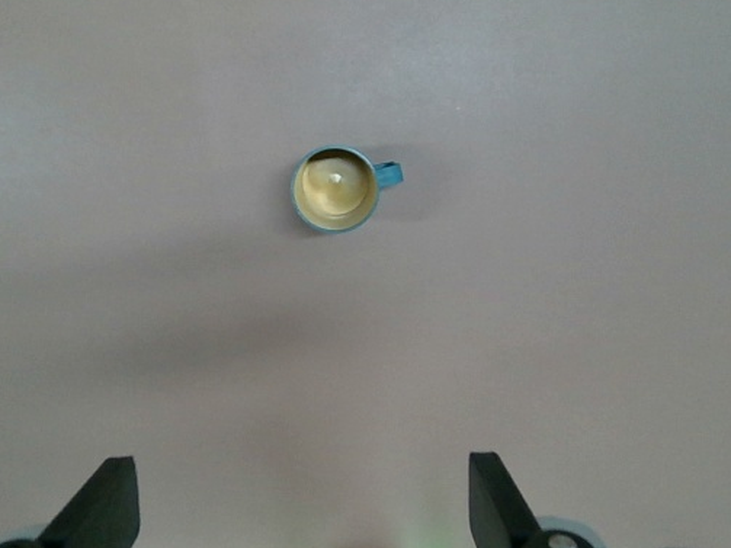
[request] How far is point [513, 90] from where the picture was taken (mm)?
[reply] roughly 594 millimeters
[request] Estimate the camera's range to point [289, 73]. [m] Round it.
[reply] roughly 0.58 meters
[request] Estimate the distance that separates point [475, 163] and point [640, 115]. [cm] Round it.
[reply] roughly 18 centimeters
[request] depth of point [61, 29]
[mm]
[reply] roughly 566 millimeters
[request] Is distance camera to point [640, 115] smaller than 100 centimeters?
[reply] yep
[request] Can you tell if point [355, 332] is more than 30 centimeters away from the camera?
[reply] yep
